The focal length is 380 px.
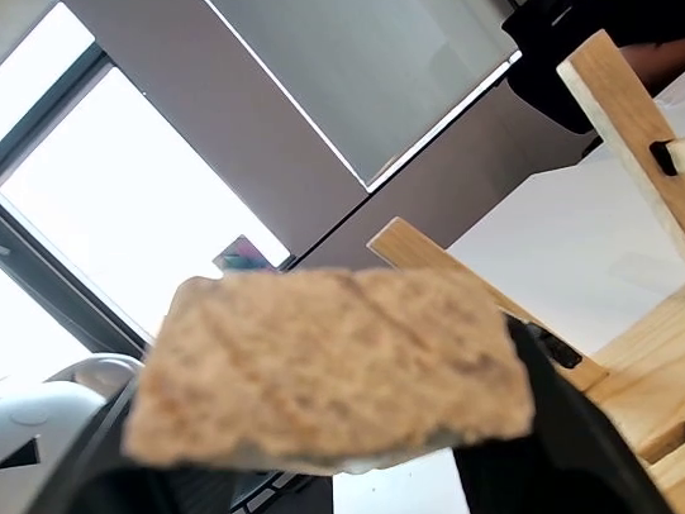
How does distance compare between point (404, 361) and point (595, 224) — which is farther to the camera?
point (595, 224)

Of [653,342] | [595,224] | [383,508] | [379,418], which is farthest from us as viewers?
[595,224]

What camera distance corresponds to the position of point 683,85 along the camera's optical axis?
80.0 centimetres

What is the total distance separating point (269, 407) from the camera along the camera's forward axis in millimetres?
56

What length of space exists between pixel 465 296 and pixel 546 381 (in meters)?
0.02

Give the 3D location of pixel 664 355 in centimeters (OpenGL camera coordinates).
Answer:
(24.1, -7.4, -28.6)

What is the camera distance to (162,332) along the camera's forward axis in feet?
0.21

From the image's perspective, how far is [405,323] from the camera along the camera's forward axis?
63 millimetres

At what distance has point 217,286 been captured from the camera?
6.7cm

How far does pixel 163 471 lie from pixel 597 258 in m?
0.56

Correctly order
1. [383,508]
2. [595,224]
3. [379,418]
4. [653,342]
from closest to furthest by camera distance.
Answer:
[379,418] → [653,342] → [383,508] → [595,224]

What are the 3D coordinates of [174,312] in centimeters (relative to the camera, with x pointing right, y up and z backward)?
(-2.9, -1.0, -6.5)

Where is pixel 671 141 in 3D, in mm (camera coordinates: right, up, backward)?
(235, 82, -285)

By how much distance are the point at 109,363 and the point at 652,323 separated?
45.8cm

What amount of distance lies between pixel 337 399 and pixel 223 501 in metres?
0.04

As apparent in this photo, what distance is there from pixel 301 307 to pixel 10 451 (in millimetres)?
248

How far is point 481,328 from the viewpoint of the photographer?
0.07 meters

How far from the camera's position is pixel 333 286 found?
67 mm

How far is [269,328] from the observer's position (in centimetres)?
6.2

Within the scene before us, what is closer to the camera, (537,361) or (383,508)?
(537,361)

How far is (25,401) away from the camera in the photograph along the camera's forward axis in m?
0.24

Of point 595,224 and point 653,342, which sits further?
point 595,224

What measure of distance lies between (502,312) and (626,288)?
1.444 feet
